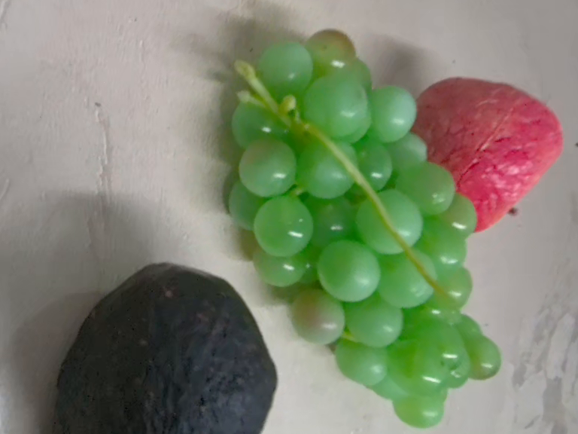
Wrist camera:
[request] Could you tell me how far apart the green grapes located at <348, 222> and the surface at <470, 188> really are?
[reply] About 6.1 cm
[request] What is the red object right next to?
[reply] The bunch of grapes
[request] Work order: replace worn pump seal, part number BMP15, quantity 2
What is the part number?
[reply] The part number is BMP15.
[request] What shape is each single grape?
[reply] Round
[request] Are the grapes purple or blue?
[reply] Green
